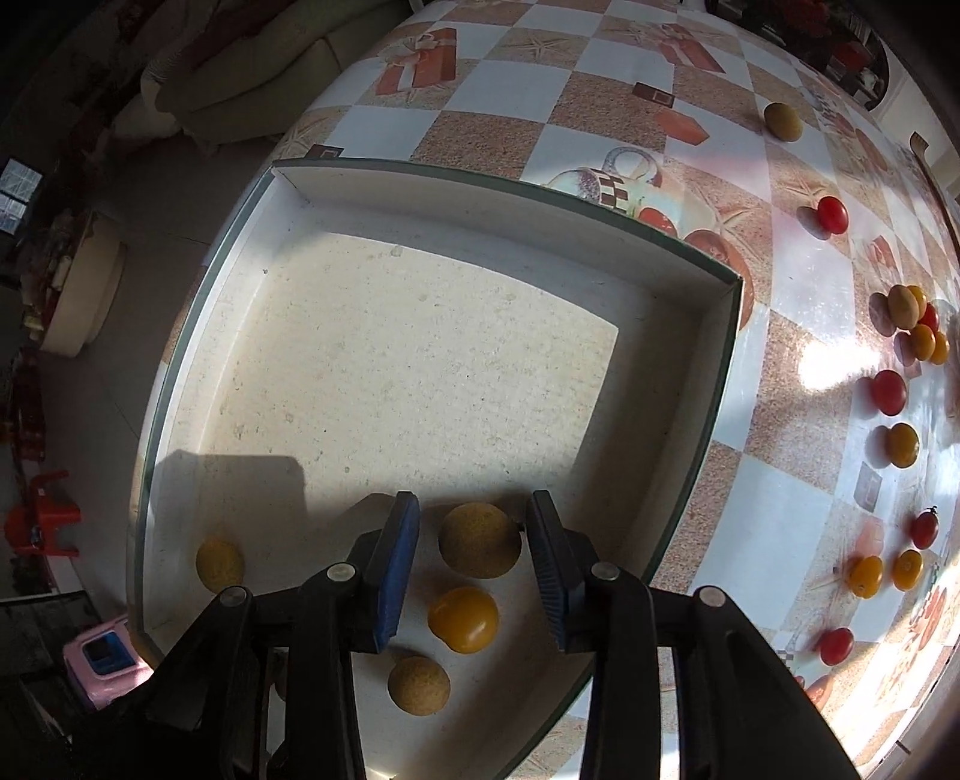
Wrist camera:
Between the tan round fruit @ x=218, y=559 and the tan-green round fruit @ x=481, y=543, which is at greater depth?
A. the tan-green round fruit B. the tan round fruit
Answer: B.
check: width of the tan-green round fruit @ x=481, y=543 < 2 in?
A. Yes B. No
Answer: A.
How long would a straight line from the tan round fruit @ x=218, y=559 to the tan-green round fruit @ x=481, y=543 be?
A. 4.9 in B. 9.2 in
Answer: A.
